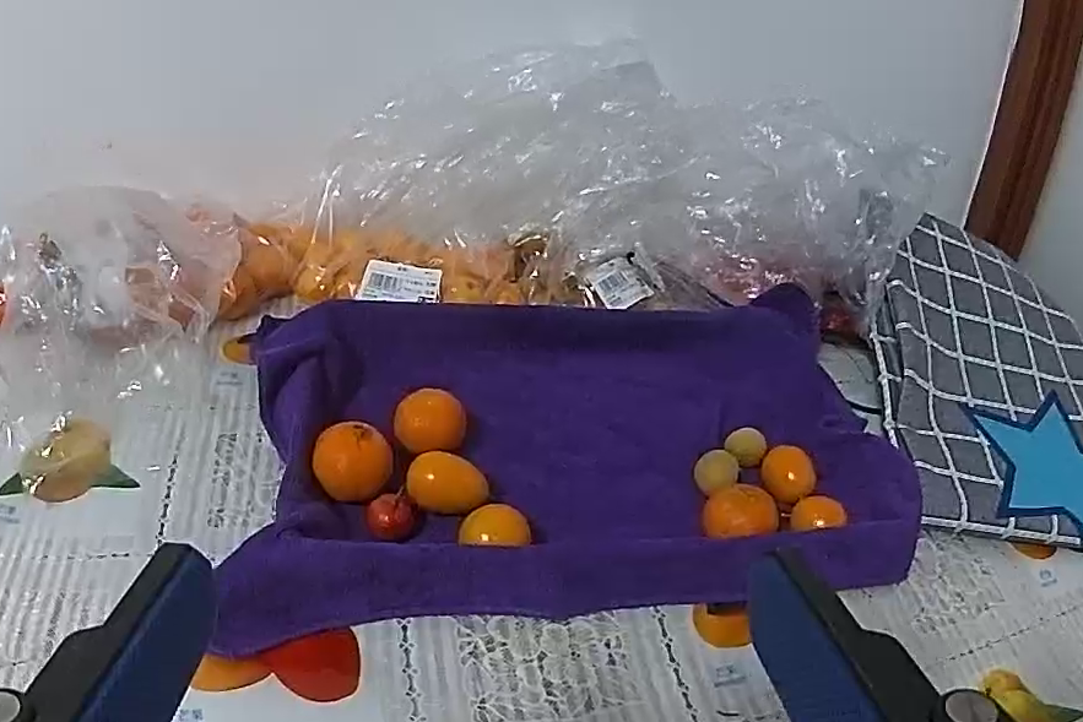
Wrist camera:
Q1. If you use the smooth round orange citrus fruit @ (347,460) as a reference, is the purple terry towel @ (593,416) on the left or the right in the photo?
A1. Right.

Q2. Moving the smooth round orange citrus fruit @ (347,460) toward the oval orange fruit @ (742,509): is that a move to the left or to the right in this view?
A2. Right.

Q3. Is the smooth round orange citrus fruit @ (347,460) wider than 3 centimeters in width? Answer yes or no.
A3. Yes.

